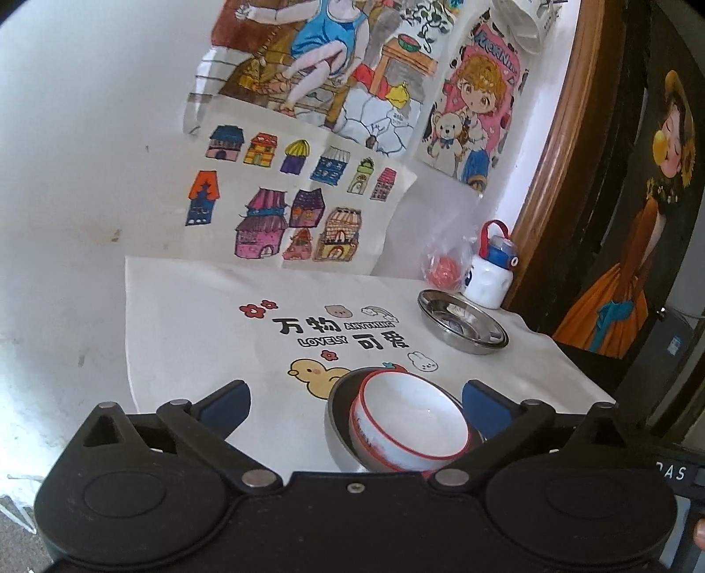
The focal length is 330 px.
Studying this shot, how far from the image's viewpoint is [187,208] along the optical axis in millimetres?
395

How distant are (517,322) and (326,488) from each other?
0.736m

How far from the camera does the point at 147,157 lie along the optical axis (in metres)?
0.327

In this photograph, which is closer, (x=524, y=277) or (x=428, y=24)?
(x=428, y=24)

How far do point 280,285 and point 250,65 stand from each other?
31.6 cm

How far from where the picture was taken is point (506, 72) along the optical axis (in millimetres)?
547

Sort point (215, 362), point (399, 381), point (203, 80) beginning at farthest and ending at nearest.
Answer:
point (203, 80)
point (215, 362)
point (399, 381)

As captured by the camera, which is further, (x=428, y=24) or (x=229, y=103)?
(x=428, y=24)

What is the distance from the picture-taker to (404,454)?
18.5 cm

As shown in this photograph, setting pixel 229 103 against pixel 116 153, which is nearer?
pixel 116 153

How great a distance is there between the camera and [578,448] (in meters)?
0.060

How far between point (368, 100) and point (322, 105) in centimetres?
8.3

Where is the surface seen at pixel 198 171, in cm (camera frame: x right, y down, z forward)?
(-20.8, -17.5, 37.6)

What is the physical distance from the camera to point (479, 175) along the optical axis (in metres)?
0.677

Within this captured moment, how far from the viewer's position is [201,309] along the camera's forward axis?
343 mm

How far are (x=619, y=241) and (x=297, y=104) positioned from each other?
1.048 metres

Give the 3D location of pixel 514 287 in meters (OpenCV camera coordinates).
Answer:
(0.396, -0.040, 0.756)

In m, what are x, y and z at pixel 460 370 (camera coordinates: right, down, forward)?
(0.140, 0.090, 0.422)

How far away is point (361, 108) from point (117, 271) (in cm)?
43.7

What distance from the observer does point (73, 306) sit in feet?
1.147

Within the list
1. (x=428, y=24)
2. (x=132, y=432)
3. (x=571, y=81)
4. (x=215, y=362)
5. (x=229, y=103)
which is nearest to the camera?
(x=132, y=432)

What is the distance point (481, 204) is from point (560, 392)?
47.6cm

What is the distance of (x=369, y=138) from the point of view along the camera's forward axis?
0.489m
